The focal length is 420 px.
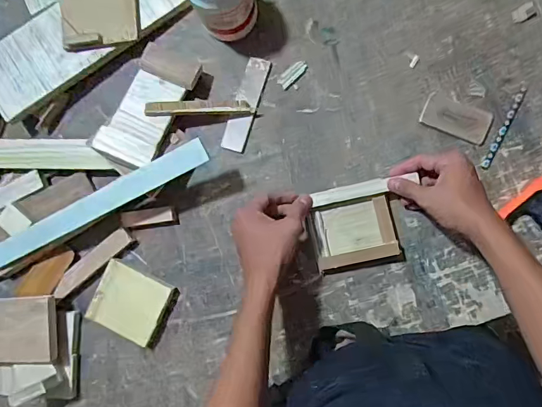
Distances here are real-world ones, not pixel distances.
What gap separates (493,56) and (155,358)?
626mm

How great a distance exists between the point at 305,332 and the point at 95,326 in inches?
11.85

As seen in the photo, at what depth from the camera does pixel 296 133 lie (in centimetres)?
58.5

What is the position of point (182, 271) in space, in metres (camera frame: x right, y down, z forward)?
(-0.127, 0.097, 0.601)

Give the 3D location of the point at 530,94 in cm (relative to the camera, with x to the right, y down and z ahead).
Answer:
(34.4, -14.5, 55.5)

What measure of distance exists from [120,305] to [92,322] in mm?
52

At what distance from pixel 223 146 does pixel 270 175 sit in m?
0.079

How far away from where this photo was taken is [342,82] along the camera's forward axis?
0.586 m

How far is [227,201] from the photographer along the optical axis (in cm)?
59.5

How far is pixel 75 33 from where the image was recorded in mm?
568

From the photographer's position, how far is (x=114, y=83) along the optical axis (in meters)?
0.607

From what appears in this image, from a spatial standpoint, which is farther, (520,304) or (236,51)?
(236,51)

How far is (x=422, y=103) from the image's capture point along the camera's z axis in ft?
1.873

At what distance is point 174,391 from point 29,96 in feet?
1.506

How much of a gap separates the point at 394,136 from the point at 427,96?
7.0cm

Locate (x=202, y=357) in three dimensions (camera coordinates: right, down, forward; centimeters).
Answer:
(-9.7, 21.7, 59.4)

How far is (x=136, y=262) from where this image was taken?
23.59 inches

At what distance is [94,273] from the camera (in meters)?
0.606

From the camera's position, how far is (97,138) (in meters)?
0.539

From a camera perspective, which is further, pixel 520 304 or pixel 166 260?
pixel 166 260

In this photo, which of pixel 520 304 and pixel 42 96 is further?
pixel 42 96
